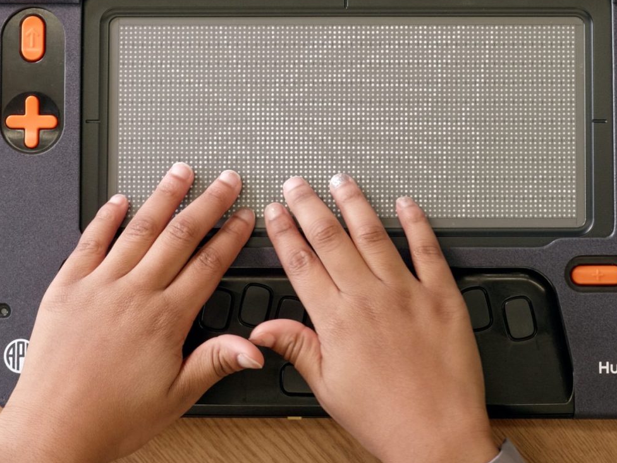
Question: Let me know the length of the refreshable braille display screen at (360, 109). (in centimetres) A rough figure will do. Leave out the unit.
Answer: 24

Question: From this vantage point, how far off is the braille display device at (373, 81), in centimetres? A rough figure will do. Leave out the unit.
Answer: 43

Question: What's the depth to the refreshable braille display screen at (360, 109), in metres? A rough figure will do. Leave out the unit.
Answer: 0.43

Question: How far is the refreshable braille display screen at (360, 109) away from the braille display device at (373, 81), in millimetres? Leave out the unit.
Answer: 16

